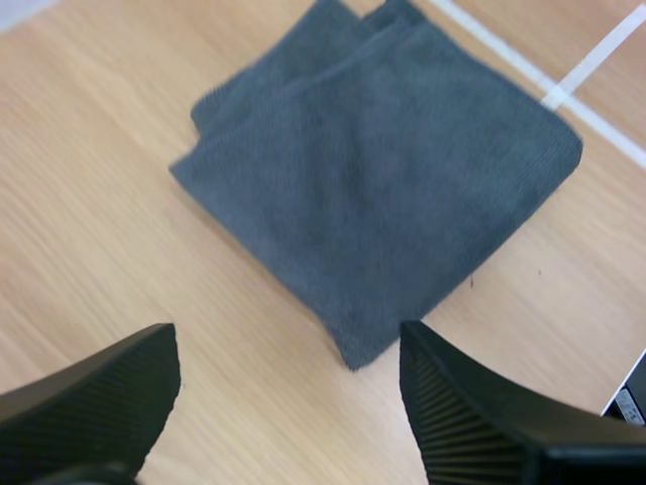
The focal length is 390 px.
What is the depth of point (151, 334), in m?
0.099
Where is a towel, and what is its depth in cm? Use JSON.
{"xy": [384, 173], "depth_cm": 23.4}
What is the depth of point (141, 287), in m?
0.227
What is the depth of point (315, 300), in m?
0.215
